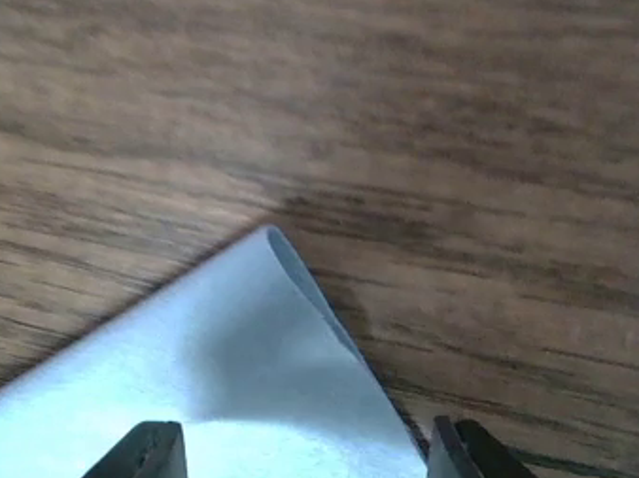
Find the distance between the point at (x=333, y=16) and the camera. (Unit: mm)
Looks like 89 millimetres.

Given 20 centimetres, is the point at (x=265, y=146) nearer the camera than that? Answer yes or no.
yes

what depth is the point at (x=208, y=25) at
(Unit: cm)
It's roughly 9.3 centimetres from the lens.

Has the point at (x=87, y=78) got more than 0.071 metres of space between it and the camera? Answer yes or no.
yes

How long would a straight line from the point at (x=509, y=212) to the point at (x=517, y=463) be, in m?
Close to 0.029 metres.

